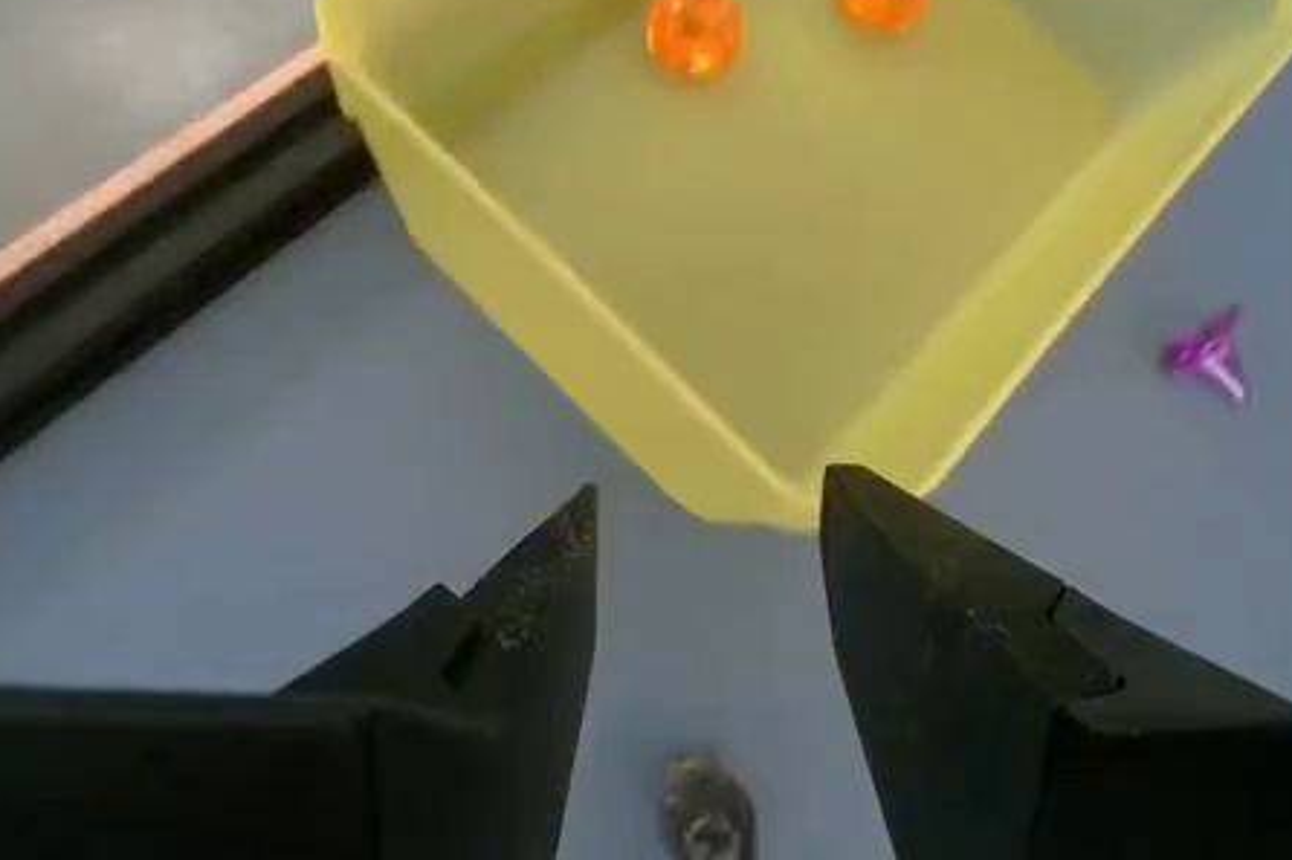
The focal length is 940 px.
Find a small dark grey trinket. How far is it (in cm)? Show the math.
Pixel: (693, 806)
Endpoints: (661, 804), (751, 804)
Apparent span = 751 − 661 = 90 px
True span ≈ 1.7 cm
Depth = focal length × true span / apparent span = 940 × 1.7 / 90 = 17.8 cm
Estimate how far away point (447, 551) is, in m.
0.188
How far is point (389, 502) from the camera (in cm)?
19.0
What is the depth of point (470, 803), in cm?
4.9
